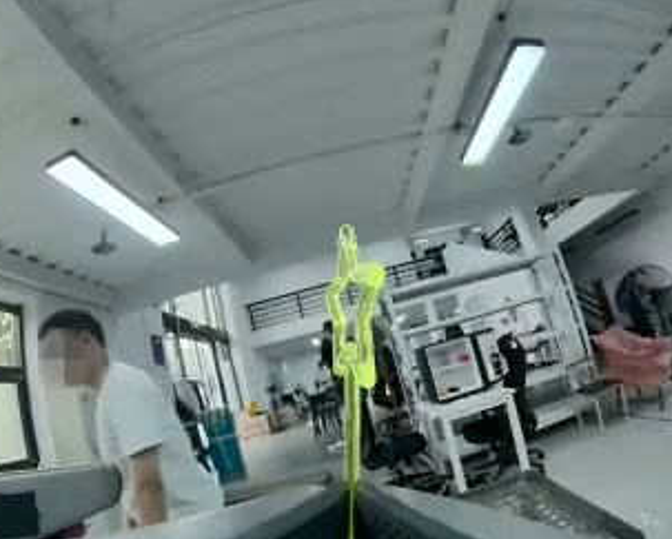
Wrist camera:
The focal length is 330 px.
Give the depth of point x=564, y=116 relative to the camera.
Around 2.44 metres.
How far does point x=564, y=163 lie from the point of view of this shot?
Around 3.32 metres.
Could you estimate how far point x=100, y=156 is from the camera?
Around 1.88 metres.
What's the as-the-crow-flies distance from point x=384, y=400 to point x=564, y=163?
Around 3.60 metres.
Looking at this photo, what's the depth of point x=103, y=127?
Around 1.67 metres.
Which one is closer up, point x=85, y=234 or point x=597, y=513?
Point x=597, y=513.
